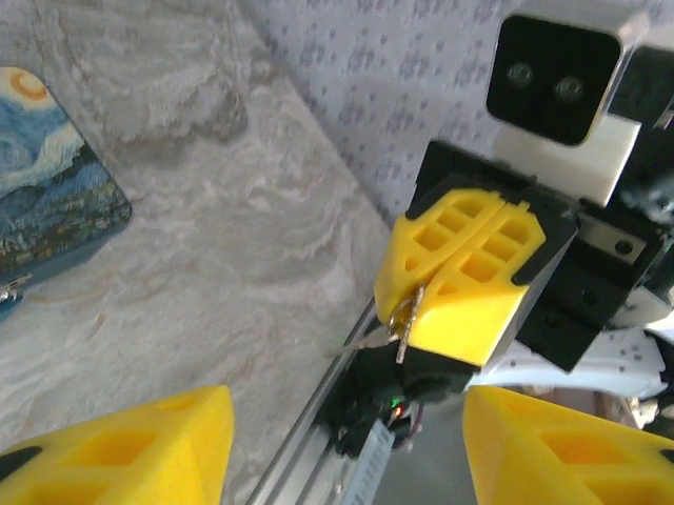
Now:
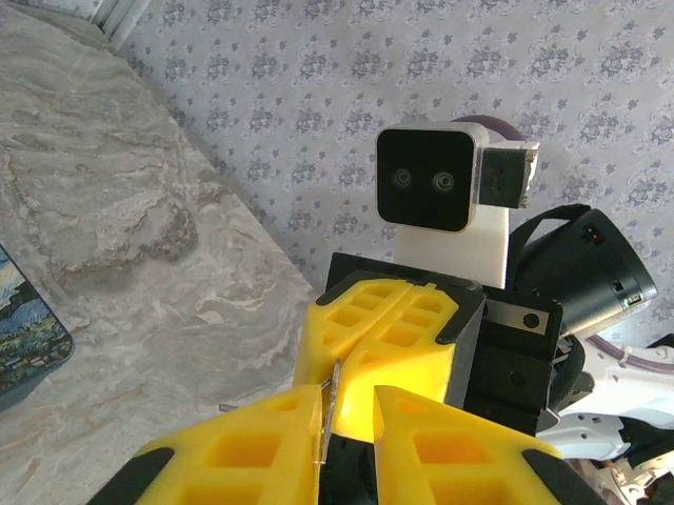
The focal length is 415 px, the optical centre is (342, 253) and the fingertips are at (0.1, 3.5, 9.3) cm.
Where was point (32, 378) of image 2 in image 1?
[96, 239]
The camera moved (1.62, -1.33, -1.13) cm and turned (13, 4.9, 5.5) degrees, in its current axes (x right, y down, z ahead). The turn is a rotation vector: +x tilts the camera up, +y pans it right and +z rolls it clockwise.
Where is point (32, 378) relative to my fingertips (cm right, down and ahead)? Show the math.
Same point in image 1: (96, 239)
Lens distortion: small, but the shift is too small to rely on once the turn is undone
Depth by eye ≈ 26.2 cm
Right of the camera ≈ -19.9 cm
Down from the camera ≈ 8.0 cm
Offset = (right, down, depth) − fingertips = (-19.9, 8.0, 26.2) − (0.1, 3.5, 9.3) = (-20.0, 4.5, 16.9) cm
Between the fingers? no
